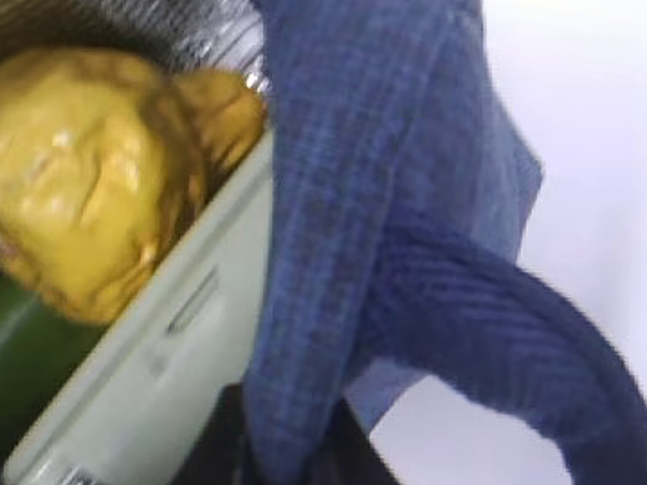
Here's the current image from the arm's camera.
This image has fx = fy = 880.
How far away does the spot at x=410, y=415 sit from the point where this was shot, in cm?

30.0 cm.

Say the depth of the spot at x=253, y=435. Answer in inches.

3.9 in.

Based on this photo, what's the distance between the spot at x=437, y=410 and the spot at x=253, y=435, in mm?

208 mm.

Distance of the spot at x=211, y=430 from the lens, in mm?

100 mm.

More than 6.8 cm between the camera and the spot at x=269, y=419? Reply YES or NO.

YES.

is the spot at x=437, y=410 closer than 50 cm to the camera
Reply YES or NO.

YES.

